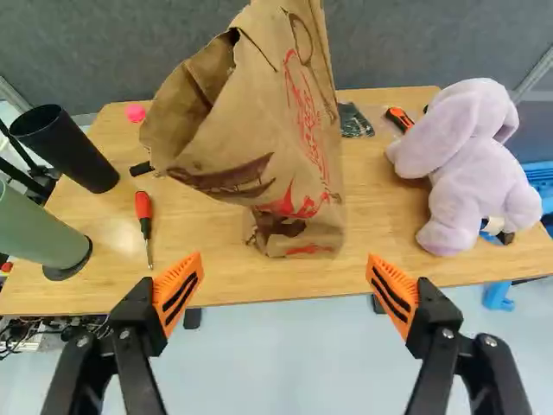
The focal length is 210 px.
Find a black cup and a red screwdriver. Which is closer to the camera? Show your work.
Black cup: at (60, 144), depth ≈ 35.1 cm
Red screwdriver: at (143, 203), depth ≈ 41.5 cm
Depths: 35.1 < 41.5
Answer: black cup
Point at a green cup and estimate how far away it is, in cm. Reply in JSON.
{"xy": [47, 233], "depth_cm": 31.3}
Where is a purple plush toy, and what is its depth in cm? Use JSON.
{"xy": [454, 147], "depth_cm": 33.8}
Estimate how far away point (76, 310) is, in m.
0.335
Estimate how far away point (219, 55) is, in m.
0.150
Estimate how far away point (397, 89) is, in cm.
65.9
